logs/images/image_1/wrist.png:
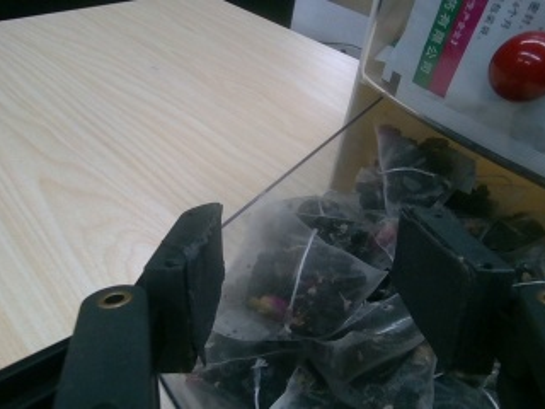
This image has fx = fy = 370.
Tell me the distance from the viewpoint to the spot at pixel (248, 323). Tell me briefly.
Roughly 131 millimeters from the viewpoint.
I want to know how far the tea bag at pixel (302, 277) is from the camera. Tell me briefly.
127 millimeters.
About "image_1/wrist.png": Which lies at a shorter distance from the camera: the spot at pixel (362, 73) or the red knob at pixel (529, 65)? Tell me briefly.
Closer: the red knob at pixel (529, 65)
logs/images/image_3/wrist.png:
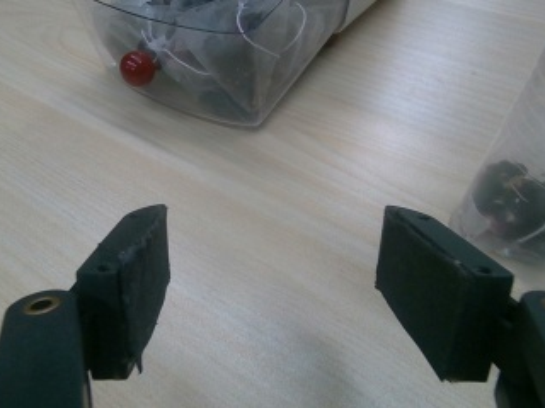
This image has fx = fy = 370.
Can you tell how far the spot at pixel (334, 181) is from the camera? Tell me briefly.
Around 185 millimeters.
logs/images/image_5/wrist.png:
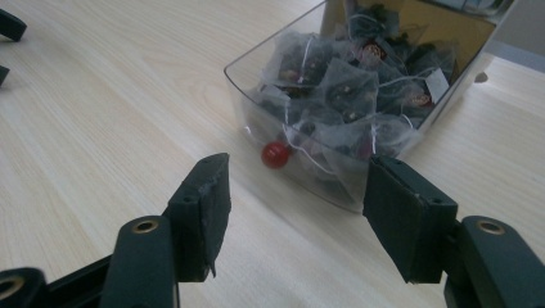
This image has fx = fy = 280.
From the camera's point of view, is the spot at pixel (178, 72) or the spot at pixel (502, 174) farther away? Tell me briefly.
The spot at pixel (178, 72), by depth.
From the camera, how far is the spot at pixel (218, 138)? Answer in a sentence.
I'd estimate 226 millimeters.
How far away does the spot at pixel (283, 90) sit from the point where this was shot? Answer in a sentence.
That's 202 millimeters.
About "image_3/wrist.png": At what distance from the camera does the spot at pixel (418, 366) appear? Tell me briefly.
Roughly 133 millimeters.
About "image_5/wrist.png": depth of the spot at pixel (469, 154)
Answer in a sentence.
It's roughly 237 millimeters from the lens.
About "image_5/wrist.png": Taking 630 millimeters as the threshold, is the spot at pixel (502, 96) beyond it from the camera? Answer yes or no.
no
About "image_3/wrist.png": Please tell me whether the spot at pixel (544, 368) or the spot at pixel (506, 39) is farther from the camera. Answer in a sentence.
That would be the spot at pixel (506, 39).
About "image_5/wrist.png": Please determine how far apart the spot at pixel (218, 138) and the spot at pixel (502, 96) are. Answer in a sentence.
My estimate is 313 millimeters.
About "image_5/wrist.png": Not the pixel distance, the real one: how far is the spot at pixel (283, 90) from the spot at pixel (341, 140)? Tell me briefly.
Straight line: 68 millimeters.
